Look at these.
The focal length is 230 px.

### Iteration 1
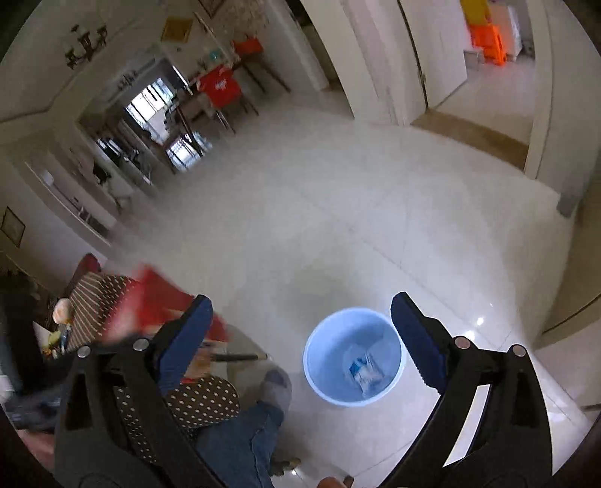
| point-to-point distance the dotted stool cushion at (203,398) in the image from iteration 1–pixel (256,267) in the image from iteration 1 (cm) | 93.5 |

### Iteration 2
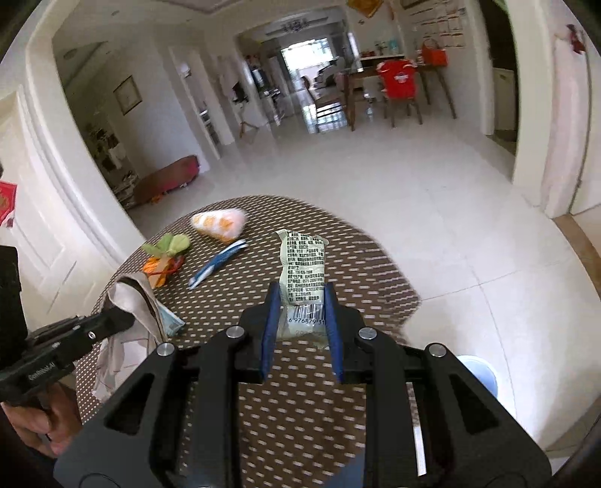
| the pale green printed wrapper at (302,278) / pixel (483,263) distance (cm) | 119.8 |

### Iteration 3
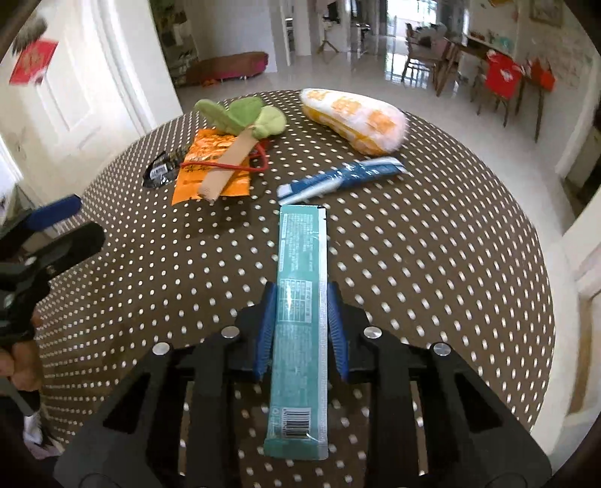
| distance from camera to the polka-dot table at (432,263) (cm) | 13.9 |
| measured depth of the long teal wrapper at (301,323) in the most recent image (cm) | 12.0 |
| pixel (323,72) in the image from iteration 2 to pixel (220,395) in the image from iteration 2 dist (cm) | 516.6 |
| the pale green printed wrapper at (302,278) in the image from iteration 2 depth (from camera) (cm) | 12.3 |
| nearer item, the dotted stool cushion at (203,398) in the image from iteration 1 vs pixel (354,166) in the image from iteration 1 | dotted stool cushion at (203,398) in the image from iteration 1 |
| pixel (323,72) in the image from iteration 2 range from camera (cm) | 394.5 |
